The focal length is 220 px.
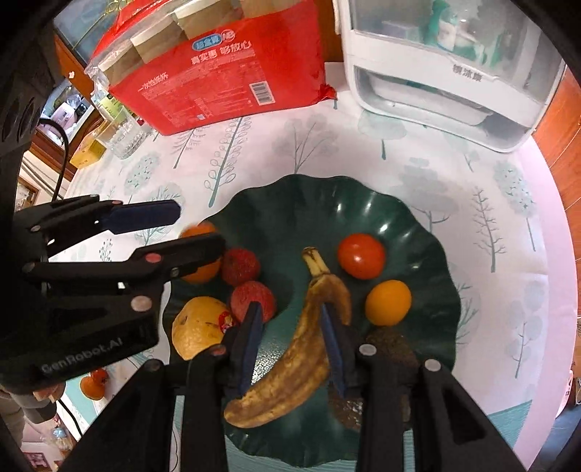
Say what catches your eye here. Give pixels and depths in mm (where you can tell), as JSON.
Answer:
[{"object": "spotted brown banana", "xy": [301, 349], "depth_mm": 129}, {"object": "bumpy red lychee-like fruit", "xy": [252, 299]}, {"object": "glossy plastic fruit plate", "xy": [381, 203], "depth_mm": 164}]

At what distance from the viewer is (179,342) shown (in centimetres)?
13.6

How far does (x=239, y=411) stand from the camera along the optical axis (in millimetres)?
126

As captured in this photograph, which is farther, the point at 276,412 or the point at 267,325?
the point at 267,325

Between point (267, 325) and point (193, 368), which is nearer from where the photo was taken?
point (193, 368)

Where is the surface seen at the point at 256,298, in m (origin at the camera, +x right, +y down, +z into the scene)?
(-0.025, 0.034, 0.151)

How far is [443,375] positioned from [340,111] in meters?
0.285

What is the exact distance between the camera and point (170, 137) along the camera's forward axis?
0.974ft

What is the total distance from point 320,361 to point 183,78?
317 mm

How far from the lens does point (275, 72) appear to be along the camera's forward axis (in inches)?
7.55

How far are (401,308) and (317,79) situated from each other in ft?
0.892

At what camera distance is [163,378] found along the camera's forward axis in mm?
60

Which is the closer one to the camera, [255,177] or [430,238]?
[430,238]

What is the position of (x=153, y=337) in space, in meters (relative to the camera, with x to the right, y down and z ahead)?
(-0.046, 0.029, 0.059)

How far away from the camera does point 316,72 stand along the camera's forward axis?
20.6cm

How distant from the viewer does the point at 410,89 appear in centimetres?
17.2

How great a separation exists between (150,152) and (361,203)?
1.143 feet

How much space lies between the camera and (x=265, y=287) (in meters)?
0.157
